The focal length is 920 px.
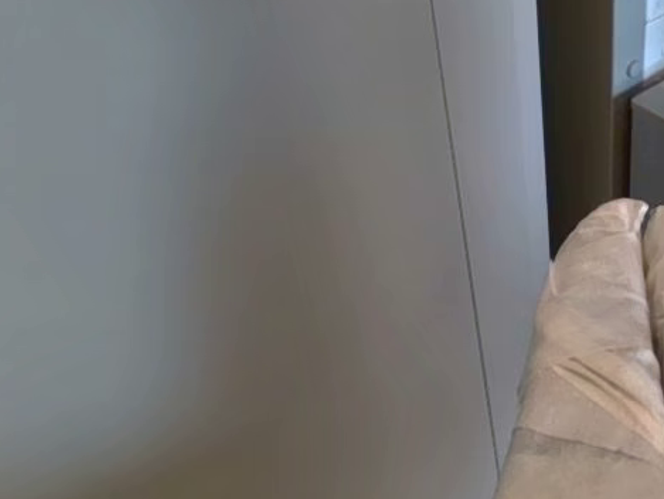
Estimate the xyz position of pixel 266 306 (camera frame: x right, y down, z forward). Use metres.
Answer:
(-0.032, 0.030, 0.500)

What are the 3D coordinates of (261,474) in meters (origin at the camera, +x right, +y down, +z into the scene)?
(-0.040, 0.133, 0.570)

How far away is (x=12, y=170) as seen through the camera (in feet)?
1.27

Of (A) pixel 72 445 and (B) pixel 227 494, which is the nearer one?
(A) pixel 72 445

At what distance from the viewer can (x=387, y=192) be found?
504 mm

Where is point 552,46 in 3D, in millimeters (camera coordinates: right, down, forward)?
(129, -121, 541)

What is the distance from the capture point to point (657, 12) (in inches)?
20.43

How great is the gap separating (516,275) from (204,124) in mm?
264

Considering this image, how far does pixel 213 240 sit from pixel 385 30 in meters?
0.13

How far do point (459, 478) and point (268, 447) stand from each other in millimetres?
203

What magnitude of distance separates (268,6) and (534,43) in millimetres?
168

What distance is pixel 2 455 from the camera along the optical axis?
0.46 meters

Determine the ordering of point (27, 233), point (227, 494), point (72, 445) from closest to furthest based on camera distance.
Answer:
point (27, 233)
point (72, 445)
point (227, 494)

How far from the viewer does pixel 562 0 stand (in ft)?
1.69

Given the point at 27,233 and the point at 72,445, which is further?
the point at 72,445

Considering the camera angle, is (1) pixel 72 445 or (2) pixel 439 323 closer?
(1) pixel 72 445

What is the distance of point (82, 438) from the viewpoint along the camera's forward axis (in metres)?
0.48

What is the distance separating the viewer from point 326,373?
55.5 centimetres

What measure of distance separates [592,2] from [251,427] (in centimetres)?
30.5

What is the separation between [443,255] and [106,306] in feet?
0.65

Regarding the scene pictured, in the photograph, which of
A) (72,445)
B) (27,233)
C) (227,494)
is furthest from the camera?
(227,494)

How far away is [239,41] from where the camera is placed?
407 mm

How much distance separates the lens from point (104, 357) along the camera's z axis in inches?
18.15
